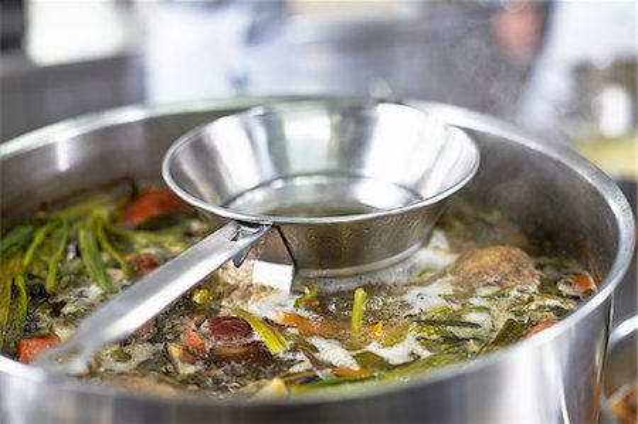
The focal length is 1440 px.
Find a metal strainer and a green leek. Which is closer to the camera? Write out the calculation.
Metal strainer: at (294, 200), depth ≈ 102.3 cm
Green leek: at (264, 332), depth ≈ 87.8 cm
Compare the depths: 87.8 < 102.3
Closer: green leek
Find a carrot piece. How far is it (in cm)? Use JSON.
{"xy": [314, 325], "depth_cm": 89.5}
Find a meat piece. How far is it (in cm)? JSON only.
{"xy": [495, 267], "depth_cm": 95.3}
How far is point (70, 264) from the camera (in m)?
1.005
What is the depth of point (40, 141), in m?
1.052
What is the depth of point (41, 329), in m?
0.920
